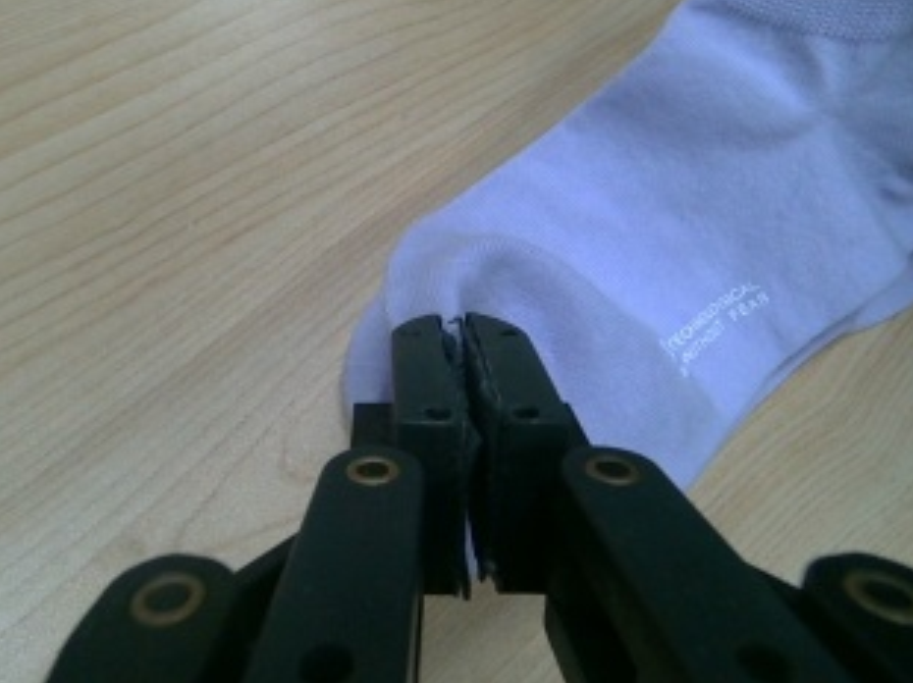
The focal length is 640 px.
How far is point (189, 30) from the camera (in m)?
0.191
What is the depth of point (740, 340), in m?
0.158
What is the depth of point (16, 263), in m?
0.155
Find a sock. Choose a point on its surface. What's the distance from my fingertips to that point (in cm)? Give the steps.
Where the fingertips would meet: pixel (440, 375), depth ≈ 11.4 cm
Sock: pixel (725, 216), depth ≈ 16.0 cm
Ahead = object depth - fingertip depth = 16.0 - 11.4 = 4.6 cm
Right of the fingertips ≈ 7.6 cm
Down from the fingertips ≈ -3.7 cm
Distance = √(ahead² + right² + down²) = √(4.6² + 7.6² + (-3.7)²) = 9.6 cm
